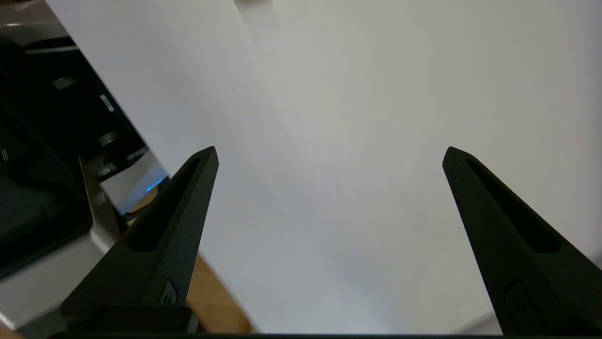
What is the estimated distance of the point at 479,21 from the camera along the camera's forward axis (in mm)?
387

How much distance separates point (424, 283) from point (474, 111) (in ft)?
0.909

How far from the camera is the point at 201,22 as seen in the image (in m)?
0.315

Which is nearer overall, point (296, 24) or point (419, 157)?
point (296, 24)

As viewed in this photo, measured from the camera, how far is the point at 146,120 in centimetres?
32.7

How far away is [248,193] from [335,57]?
19.5 cm

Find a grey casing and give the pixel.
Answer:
[46,278]

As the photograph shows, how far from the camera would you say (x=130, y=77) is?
1.028 feet

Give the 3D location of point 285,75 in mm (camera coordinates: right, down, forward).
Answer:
(-19, -110, 350)

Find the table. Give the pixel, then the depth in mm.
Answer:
[357,141], 394 mm

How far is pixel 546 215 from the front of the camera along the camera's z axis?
514 mm

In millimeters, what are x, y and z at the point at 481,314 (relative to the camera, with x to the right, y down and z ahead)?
(319, 255, 536)

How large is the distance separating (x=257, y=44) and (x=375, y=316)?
0.438 metres

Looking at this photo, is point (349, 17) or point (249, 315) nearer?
point (349, 17)

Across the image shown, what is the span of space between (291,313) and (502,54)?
0.467 m

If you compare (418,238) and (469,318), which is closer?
(418,238)

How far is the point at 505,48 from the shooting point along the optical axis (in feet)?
1.331

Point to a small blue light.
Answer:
[152, 185]

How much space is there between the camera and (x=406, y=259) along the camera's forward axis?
46.8cm

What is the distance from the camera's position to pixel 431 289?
1.638 feet
